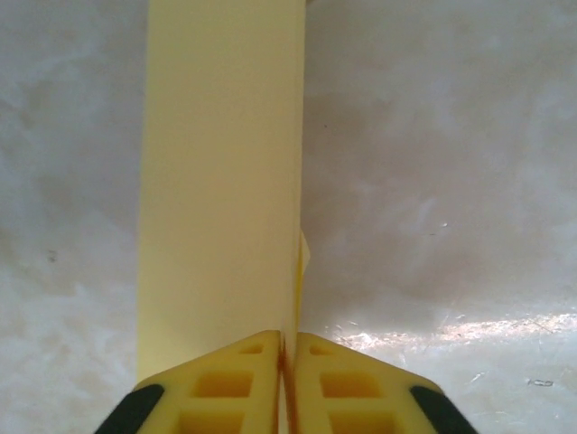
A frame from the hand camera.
the folded yellow paper at (221, 181) depth estimate ... 13.2 cm.
measured depth of the surface at (138, 206) ... 14.2 cm.
closer to camera (the surface at (153, 242) vs the surface at (28, 373)) ... The surface at (153, 242).
the surface at (22, 158) depth from viewpoint ... 15.1 cm.
farther of the surface at (67, 266) and the surface at (334, 128) ... The surface at (67, 266).
